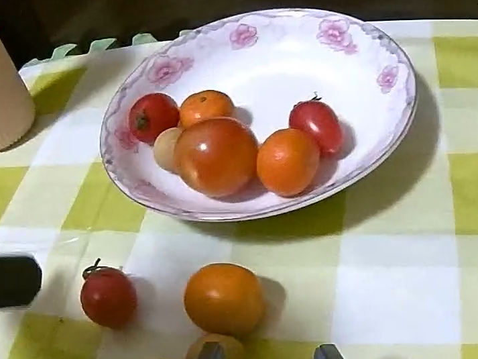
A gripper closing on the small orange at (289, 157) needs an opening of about 0.030 meters.
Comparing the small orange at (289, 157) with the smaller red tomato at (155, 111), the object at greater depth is the smaller red tomato.
